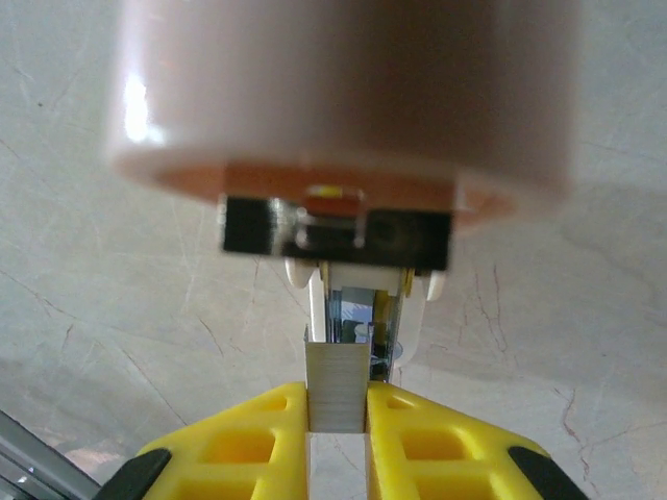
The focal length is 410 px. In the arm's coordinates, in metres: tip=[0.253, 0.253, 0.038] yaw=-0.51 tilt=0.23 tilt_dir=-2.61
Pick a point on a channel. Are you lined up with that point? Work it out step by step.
Channel: at (350, 313)
Going straight down, the gripper lands at: (335, 405)
Error right in the image ≈ 0.003 m
Error up in the image ≈ 0.021 m
Image right, in the arm's axes = (cos(yaw), sin(yaw)) = (cos(-0.51), sin(-0.51)) = (0.873, -0.488)
Image up, in the arm's axes = (-sin(yaw), cos(yaw)) = (0.488, 0.873)
Move = error right × image right + error up × image up = 0.003 × (0.873, -0.488) + 0.021 × (0.488, 0.873) = (0.013, 0.017) m
New position = tip + move = (0.253, 0.253) + (0.013, 0.017) = (0.266, 0.270) m
Length of the move = √(0.013² + 0.017²) = 0.021 m
Lined up (within 0.02 m)? 0.021 ≥ 0.02, so no
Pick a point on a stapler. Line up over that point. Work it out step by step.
Stapler: at (344, 104)
Going straight down, the gripper lands at: (335, 405)
Error right in the image ≈ 0.001 m
Error up in the image ≈ 0.067 m
Image right, in the arm's axes = (cos(yaw), sin(yaw)) = (cos(-0.51), sin(-0.51)) = (0.873, -0.488)
Image up, in the arm's axes = (-sin(yaw), cos(yaw)) = (0.488, 0.873)
Move = error right × image right + error up × image up = 0.001 × (0.873, -0.488) + 0.067 × (0.488, 0.873) = (0.034, 0.058) m
New position = tip + move = (0.253, 0.253) + (0.034, 0.058) = (0.287, 0.311) m
Length of the move = √(0.034² + 0.058²) = 0.067 m
Lined up to begin with (within 0.02 m)? 0.067 ≥ 0.02, so no
